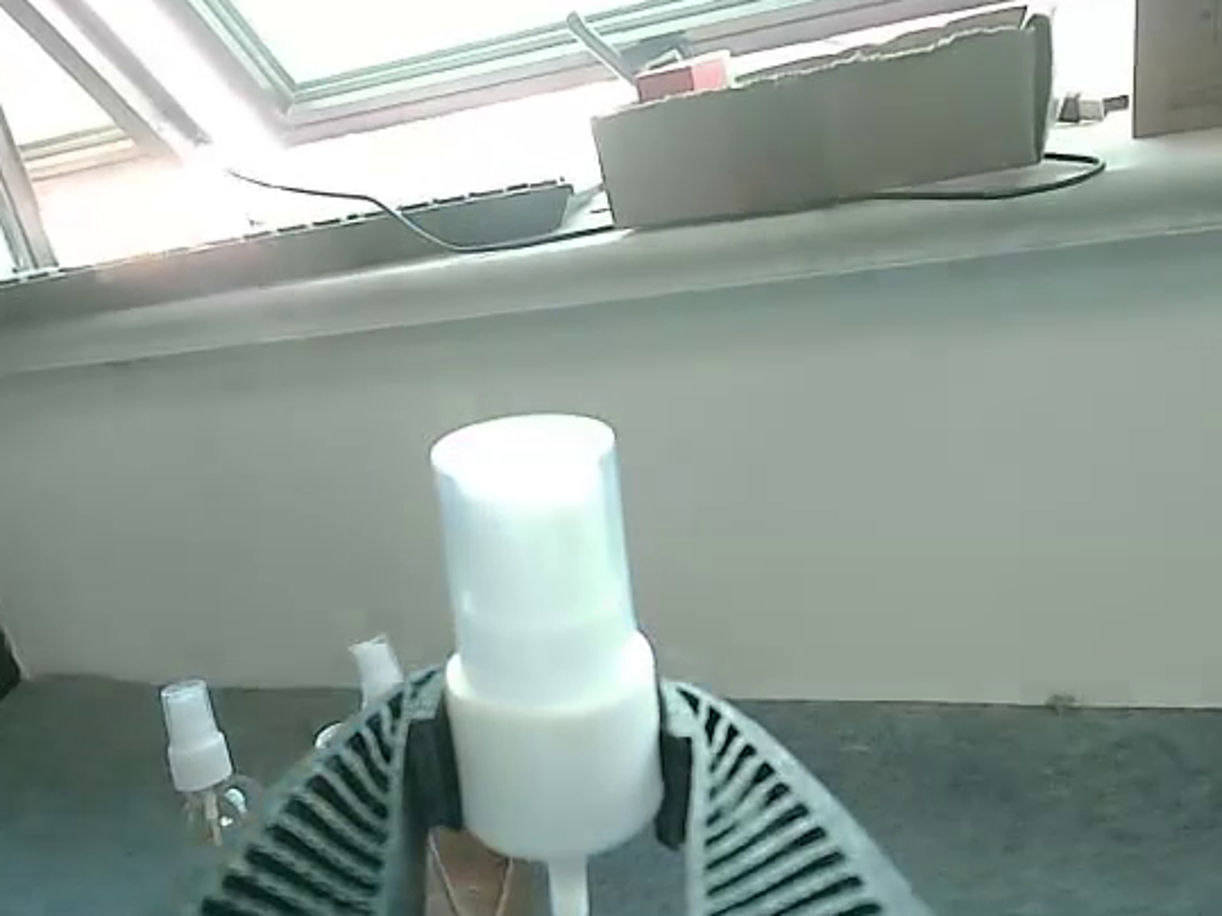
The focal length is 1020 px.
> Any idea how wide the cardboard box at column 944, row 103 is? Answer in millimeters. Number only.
53
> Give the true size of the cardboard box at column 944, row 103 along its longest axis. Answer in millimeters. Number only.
177
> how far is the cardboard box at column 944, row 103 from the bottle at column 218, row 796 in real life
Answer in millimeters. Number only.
390
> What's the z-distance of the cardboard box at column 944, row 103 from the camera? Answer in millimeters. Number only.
373
